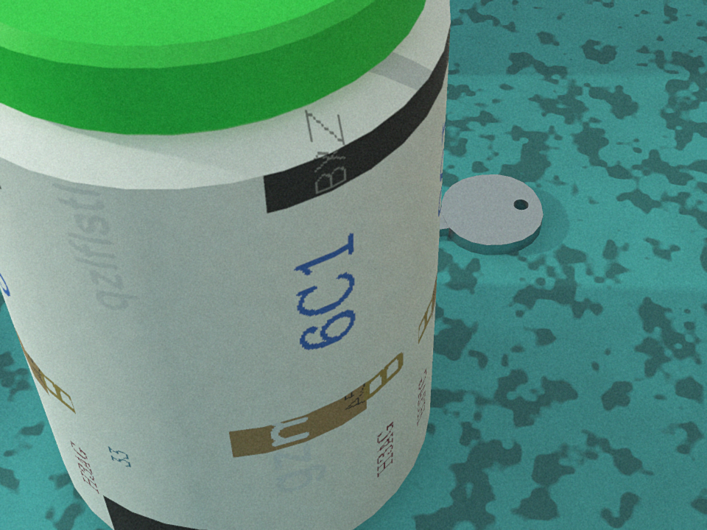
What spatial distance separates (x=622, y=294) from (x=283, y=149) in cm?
15.4

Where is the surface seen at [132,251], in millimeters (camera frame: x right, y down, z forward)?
(-32, -2, 168)

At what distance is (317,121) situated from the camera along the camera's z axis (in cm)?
16.2

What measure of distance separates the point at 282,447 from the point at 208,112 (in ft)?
0.25

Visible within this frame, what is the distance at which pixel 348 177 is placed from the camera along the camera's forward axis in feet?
0.55

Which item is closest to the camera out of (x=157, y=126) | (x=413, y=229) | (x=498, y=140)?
(x=157, y=126)

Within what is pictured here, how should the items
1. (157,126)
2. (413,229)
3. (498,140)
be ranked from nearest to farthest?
(157,126) → (413,229) → (498,140)

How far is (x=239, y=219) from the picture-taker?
0.16 m

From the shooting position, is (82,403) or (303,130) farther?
(82,403)

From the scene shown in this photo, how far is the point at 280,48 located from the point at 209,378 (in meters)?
0.06

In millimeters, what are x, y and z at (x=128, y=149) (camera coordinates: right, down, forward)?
(-31, -16, 158)

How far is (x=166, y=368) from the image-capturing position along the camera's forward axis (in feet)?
0.61

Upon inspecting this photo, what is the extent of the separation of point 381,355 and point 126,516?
6.6 centimetres

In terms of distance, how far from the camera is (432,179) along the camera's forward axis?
0.637 ft

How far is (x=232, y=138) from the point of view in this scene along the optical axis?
15.9cm

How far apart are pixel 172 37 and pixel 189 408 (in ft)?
0.23

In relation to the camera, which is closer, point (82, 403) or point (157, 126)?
point (157, 126)

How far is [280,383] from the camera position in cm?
19.4

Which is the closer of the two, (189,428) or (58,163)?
(58,163)

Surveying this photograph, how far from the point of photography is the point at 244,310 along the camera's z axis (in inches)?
7.01

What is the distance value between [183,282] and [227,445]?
1.70 inches

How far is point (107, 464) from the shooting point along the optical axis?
21.9cm

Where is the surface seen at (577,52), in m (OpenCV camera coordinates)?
(0.069, -0.066, 0.358)
